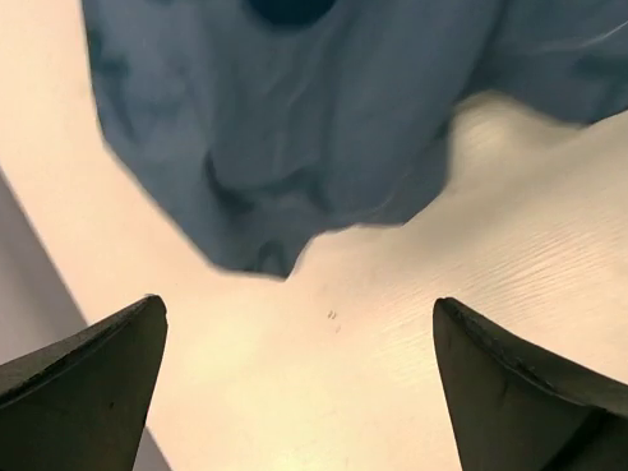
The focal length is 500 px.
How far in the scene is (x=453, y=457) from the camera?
33.4 centimetres

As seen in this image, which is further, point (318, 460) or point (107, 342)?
point (318, 460)

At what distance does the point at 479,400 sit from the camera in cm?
10.9

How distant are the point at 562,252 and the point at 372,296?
0.386 ft

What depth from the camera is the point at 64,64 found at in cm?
35.3

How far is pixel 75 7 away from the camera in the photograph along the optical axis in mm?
342

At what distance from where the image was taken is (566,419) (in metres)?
0.071

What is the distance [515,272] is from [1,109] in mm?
379

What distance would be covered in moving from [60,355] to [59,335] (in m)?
0.346

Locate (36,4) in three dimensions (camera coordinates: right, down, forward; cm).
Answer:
(-19.2, -16.0, 34.9)

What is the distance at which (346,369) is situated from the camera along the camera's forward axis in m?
0.342

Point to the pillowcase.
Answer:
(321,89)

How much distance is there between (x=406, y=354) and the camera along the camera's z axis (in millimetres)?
329

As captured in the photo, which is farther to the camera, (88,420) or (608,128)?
(608,128)

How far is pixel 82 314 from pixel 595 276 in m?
0.365

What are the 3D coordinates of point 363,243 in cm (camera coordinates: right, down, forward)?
(3.2, 0.5, 32.3)

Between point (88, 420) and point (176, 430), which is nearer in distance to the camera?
point (88, 420)

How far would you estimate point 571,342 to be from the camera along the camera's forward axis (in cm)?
30.1
